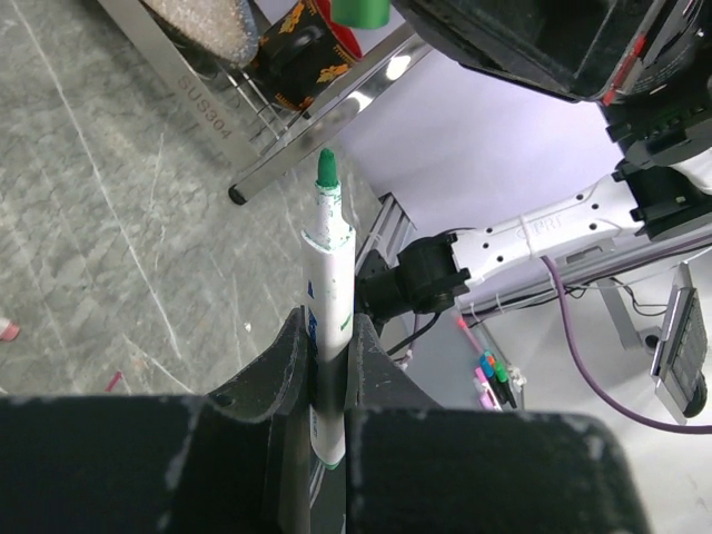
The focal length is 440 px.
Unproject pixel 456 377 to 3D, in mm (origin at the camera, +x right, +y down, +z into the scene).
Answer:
(178, 188, 756)

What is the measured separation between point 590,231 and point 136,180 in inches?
17.75

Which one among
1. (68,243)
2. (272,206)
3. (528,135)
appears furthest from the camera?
(528,135)

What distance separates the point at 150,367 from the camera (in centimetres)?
32.8

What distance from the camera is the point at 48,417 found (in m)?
0.033

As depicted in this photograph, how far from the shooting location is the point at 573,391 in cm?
105.7

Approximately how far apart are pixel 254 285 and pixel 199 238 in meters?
0.073

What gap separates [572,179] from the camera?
28.83 inches

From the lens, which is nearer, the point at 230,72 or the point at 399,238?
the point at 230,72

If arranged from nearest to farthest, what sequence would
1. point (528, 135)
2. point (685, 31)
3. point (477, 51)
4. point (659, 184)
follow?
1. point (477, 51)
2. point (685, 31)
3. point (659, 184)
4. point (528, 135)

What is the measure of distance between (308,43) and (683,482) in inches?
53.62

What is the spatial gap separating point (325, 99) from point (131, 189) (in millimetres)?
334

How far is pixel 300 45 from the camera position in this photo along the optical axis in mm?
499

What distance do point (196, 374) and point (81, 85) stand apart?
0.884 ft

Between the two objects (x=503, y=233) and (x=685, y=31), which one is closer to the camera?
(x=685, y=31)

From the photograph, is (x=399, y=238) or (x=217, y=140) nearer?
(x=217, y=140)

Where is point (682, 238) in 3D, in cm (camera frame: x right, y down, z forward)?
(53.3, -5.1, 69.9)

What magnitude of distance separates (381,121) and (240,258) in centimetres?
42.9

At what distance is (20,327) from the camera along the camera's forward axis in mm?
271

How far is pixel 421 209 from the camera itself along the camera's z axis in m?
0.835

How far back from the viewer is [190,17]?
18.18 inches

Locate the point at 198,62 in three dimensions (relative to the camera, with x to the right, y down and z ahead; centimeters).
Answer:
(-18.3, -24.3, 50.6)

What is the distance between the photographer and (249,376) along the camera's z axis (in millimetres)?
91
